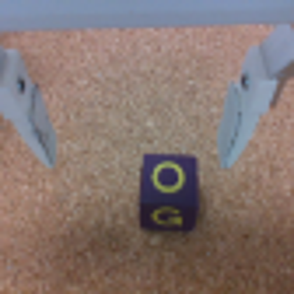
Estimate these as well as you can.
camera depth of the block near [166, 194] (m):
0.216
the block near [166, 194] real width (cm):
3.3
